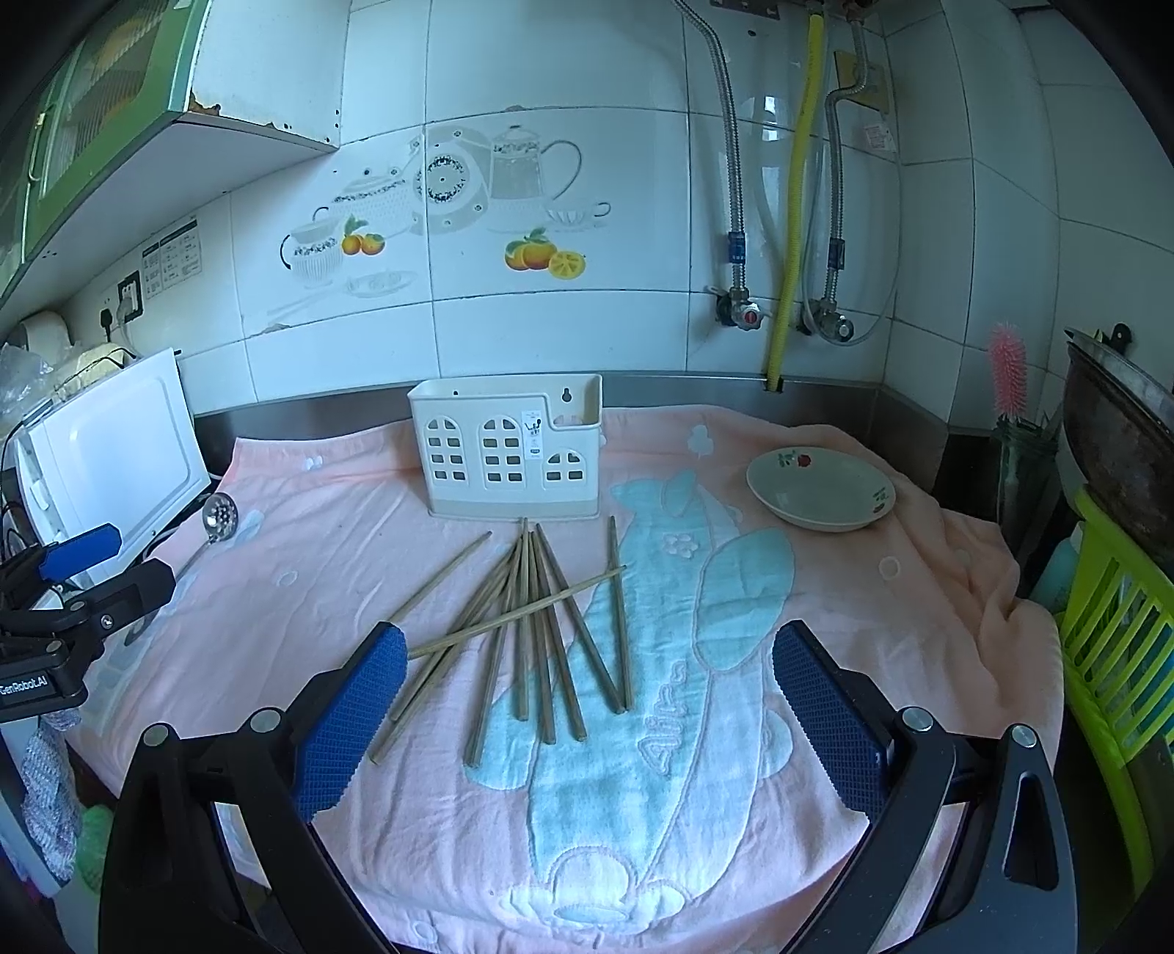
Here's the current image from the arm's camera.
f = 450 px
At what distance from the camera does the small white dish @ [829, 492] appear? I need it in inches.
It's roughly 19in from the lens.
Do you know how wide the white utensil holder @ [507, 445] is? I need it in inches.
7in or so.
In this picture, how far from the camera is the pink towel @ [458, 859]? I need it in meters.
Estimated at 0.18m.
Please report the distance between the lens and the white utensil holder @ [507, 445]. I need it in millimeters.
The camera is 436mm from the white utensil holder @ [507, 445].
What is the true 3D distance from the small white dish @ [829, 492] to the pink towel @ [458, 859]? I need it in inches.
roughly 21in
